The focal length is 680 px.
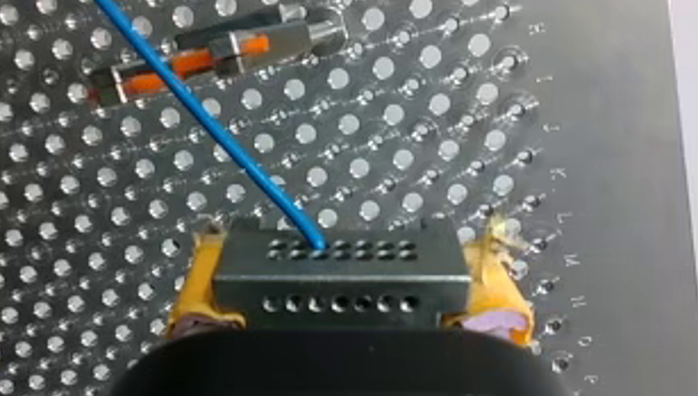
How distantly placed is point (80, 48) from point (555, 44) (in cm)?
20.9

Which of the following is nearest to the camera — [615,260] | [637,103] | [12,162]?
[637,103]

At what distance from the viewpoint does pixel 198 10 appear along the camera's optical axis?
299 mm

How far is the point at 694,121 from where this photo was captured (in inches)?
11.70

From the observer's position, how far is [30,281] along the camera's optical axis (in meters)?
0.353

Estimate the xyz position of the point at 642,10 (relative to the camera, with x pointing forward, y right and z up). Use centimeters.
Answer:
(27.4, 11.6, 7.4)

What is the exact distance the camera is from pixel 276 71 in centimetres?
30.2

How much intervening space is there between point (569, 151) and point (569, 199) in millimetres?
21

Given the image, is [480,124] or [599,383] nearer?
[480,124]

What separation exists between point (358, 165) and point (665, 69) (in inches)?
5.19

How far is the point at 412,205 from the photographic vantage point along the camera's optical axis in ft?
1.018

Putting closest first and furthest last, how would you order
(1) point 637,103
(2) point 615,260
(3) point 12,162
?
1. (1) point 637,103
2. (2) point 615,260
3. (3) point 12,162

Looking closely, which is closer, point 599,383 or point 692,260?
point 692,260

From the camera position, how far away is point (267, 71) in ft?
0.993

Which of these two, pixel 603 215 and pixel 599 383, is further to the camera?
pixel 599 383

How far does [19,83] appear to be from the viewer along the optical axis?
1.053 ft

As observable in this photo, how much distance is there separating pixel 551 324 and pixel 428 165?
0.095 metres

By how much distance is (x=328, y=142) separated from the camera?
1.009 ft

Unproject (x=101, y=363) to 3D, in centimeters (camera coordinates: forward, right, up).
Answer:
(36.1, -13.3, -8.8)

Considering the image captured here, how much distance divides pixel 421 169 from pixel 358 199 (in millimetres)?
32

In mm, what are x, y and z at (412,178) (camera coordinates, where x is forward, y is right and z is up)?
(307, 29, 9)

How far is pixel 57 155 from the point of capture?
32.8 cm

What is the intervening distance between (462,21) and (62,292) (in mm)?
240
